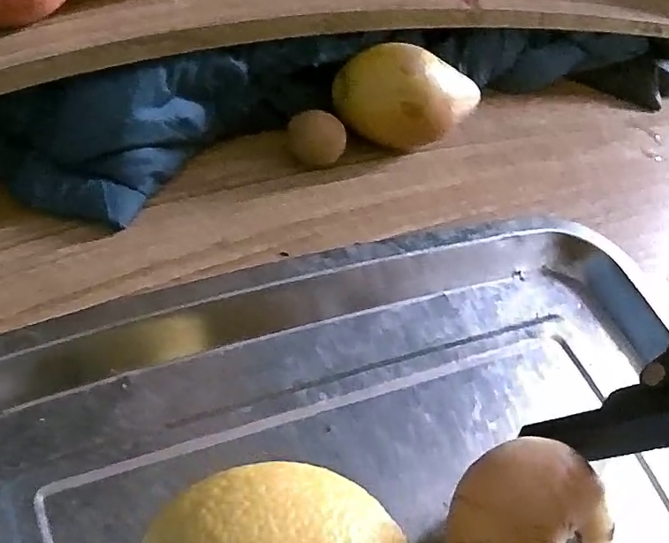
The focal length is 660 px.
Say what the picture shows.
A metal tray holding a yellow citrus-like fruit and a round tan item sits on a wooden surface, with a pear-shaped fruit, a small brown ball-like item and a blue cloth behind it.
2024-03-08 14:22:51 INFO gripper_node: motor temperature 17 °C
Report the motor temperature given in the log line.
The motor temperature is 17 °C.
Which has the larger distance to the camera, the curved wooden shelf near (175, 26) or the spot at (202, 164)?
the spot at (202, 164)
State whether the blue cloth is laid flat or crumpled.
Crumpled
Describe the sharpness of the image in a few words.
Slightly soft and grainy
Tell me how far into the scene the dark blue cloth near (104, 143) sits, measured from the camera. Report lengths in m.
0.254 meters
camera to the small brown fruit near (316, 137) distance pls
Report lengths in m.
0.287 meters
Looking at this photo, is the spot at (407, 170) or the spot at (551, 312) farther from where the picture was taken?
the spot at (407, 170)
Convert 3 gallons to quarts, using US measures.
Three US gallons equal 12 quarts.
